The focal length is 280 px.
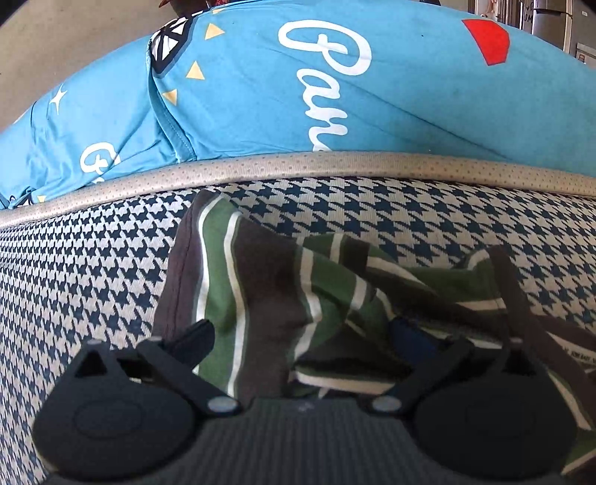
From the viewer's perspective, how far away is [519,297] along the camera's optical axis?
135 millimetres

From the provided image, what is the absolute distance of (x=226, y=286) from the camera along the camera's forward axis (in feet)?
0.53

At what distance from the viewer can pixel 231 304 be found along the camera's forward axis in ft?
0.51

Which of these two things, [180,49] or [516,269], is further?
[180,49]

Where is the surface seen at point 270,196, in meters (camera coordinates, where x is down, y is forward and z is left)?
(-0.052, 0.232, 0.028)

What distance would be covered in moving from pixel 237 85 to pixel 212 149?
0.07 metres

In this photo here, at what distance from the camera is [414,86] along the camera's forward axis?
209 mm

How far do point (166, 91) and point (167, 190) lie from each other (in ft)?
0.35

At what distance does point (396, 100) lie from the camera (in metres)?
0.22

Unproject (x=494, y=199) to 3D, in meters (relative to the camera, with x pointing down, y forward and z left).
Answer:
(-0.053, 0.209, -0.175)

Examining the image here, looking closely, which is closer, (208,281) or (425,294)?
(425,294)

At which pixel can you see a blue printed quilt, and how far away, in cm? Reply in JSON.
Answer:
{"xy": [410, 92], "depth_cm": 21.3}

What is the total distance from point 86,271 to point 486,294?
325 millimetres

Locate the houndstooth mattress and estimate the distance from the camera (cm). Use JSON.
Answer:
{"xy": [81, 269], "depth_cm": 20.9}

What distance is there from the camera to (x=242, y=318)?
15.2 centimetres

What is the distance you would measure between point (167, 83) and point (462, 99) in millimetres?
295

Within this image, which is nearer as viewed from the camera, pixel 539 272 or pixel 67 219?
pixel 539 272

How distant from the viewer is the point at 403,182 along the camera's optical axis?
0.23m

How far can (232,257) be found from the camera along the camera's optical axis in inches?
6.39

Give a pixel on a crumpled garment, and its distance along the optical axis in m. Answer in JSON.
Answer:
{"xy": [283, 299], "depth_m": 0.149}
